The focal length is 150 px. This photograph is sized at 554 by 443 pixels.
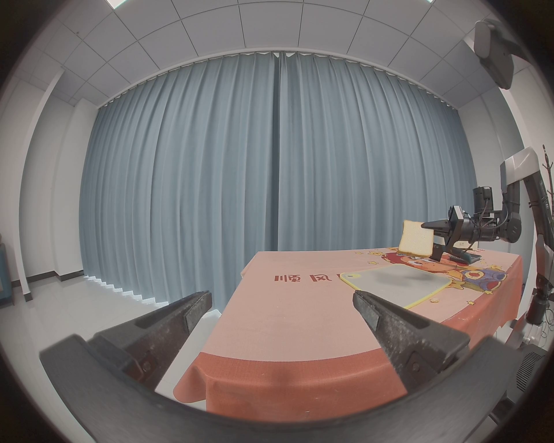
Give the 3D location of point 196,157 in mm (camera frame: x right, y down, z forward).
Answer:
(-712, -561, 1179)

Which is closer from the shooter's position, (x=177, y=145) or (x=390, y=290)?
(x=390, y=290)

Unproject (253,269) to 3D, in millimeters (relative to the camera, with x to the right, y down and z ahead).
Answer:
(-69, 148, 443)

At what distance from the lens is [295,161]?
47.12 inches

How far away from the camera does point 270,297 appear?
0.277 meters

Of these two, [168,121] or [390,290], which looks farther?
[168,121]

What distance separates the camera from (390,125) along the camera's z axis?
1.171 metres

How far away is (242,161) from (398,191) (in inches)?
57.31

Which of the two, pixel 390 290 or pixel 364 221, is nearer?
pixel 390 290

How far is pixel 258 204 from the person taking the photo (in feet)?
3.819

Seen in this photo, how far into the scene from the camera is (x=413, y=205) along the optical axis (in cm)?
117.8

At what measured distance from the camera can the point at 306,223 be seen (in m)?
1.183

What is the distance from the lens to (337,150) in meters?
1.183

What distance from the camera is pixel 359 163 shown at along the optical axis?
1.183 metres

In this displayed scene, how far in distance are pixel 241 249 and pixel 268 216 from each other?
33.5 cm

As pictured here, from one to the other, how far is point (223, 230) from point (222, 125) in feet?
3.095

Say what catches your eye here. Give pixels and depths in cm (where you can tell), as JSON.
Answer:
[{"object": "bread", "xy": [416, 238]}, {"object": "board", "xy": [398, 283], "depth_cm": 27.8}]

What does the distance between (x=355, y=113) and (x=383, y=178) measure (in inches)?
27.54
